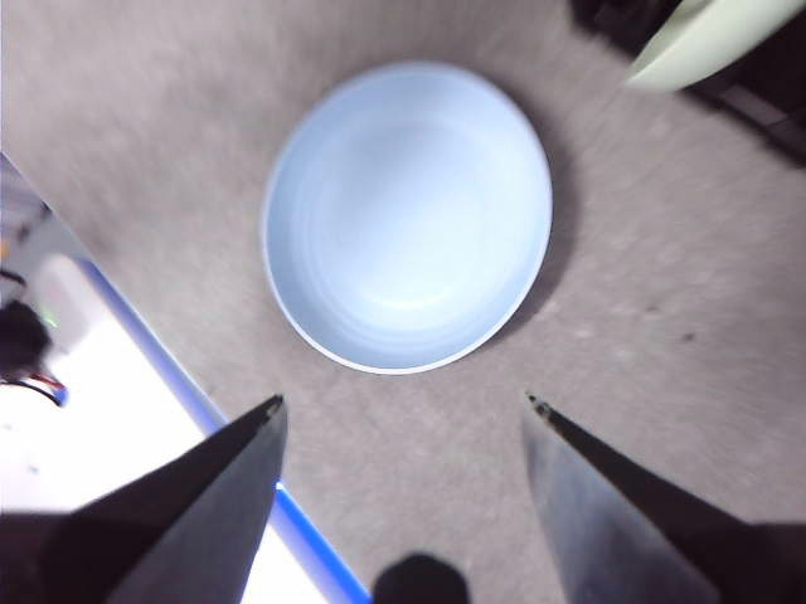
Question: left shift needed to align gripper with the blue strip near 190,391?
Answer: yep

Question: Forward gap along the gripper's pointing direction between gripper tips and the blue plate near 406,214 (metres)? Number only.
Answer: 0.263

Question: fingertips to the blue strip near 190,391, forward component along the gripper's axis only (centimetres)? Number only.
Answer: 26.8

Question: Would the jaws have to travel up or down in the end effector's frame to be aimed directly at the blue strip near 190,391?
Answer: down

